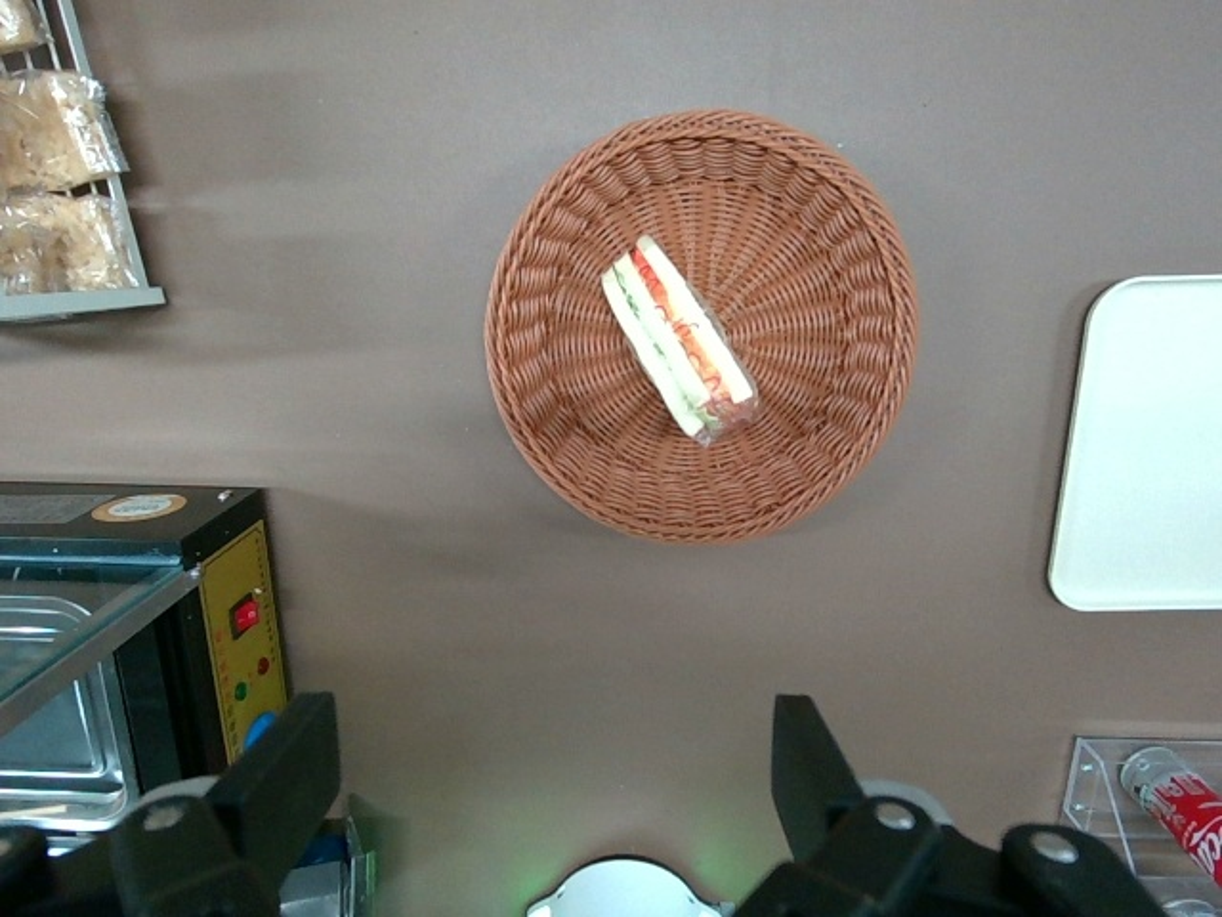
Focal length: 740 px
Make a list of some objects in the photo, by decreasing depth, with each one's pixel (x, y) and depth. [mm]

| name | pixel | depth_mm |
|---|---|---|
| red soda can | [1163, 784] | 617 |
| white tray | [1138, 522] | 585 |
| metal baking tray | [67, 767] | 559 |
| brown wicker basket | [806, 270] | 529 |
| packaged bread | [86, 245] | 523 |
| gray wire rack | [65, 50] | 509 |
| packaged bread | [56, 130] | 499 |
| black toaster oven | [142, 640] | 490 |
| packaged bread | [676, 339] | 465 |

